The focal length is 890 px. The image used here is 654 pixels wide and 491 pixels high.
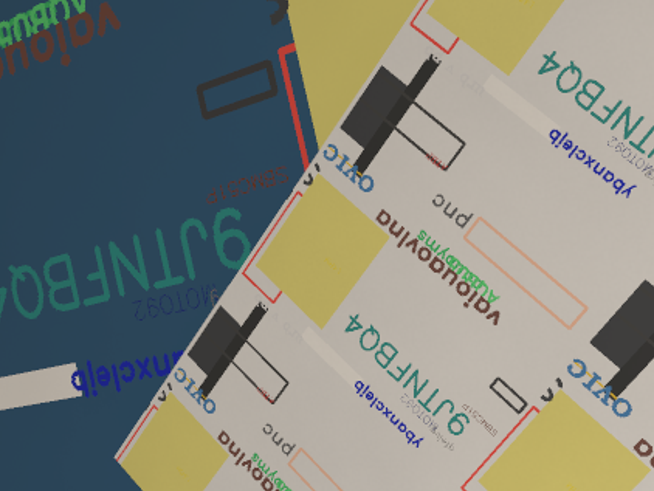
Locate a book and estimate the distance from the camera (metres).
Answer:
(578, 271), 0.174 metres

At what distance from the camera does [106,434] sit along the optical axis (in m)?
0.250

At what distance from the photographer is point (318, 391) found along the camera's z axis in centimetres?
20.4

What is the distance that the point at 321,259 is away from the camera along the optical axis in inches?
7.91

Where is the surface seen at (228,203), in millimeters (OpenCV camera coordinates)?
(-25, -10, 223)

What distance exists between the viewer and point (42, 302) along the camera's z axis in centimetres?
25.7

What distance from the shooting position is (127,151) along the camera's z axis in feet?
0.779

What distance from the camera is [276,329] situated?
20.8 cm

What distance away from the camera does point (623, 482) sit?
173mm

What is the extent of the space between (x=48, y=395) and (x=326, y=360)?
0.099 m

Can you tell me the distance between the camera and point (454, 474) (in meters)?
0.190

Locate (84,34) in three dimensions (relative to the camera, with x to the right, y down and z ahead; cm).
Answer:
(-6.5, -5.7, 24.1)
